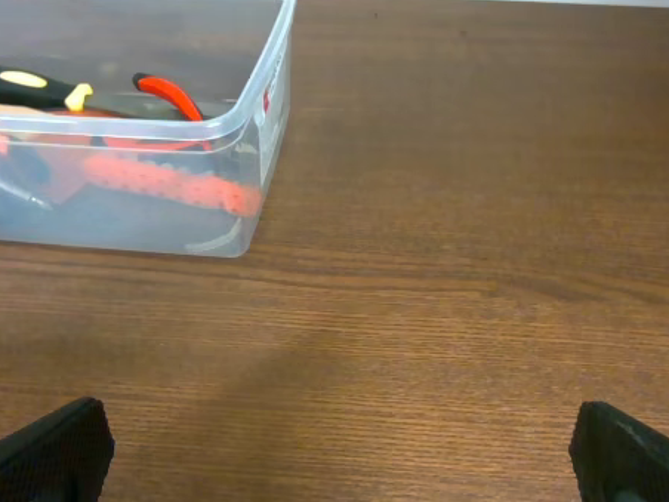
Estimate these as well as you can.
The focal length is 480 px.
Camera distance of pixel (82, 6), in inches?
It's 13 inches away.
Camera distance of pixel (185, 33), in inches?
It's 14 inches away.
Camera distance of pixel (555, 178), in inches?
It's 13 inches away.
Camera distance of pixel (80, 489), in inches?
It's 3 inches away.
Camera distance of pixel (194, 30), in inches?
It's 14 inches away.
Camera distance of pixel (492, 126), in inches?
It's 15 inches away.
